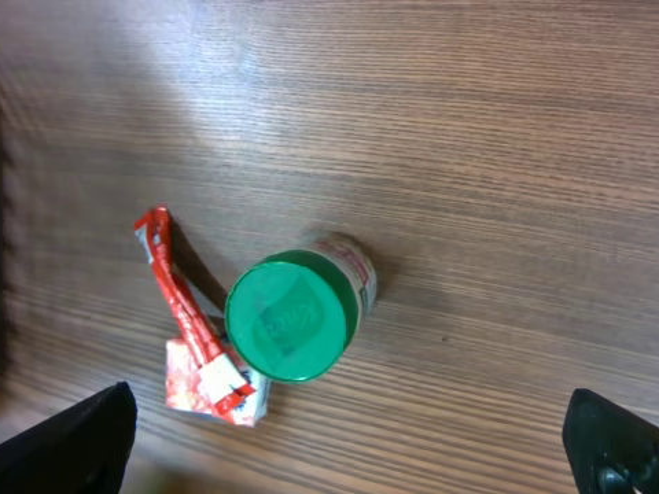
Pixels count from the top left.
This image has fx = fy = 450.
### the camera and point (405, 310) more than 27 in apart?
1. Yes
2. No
2

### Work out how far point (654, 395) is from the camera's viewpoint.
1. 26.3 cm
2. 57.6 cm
1

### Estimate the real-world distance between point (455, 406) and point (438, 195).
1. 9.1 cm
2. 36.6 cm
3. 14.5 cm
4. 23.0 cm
3

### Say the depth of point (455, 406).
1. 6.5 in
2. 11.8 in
2

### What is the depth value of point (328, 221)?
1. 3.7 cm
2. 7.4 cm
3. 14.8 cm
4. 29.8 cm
4

